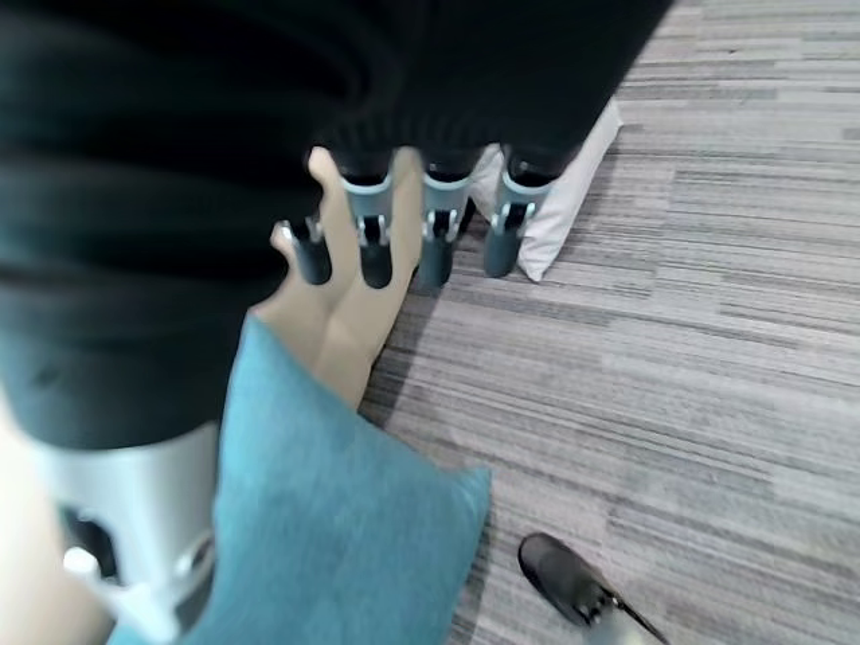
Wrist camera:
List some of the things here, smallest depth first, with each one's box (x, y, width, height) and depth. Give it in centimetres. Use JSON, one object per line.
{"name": "teal pillow", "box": [181, 317, 308, 328], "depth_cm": 37.6}
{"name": "black shoe", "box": [519, 533, 150, 112], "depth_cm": 50.0}
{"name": "white pillow", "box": [470, 99, 152, 183], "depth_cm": 78.9}

